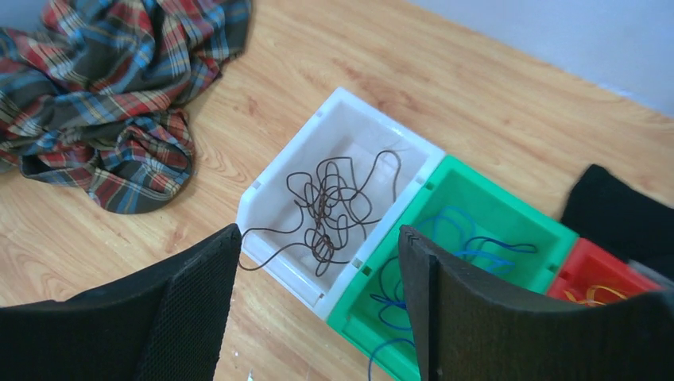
Query: What's the z-distance of the spot at pixel [462, 349] from the camera? Use meters. Roughly is fine.
Result: approx. 0.08 metres
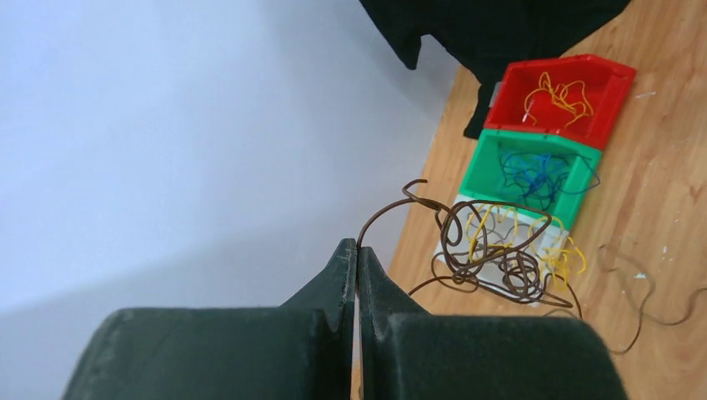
Query: What's the z-distance of the spot at pixel [350, 200] from the camera? Use meters. Roughly is fine.
Result: approx. 0.78 metres
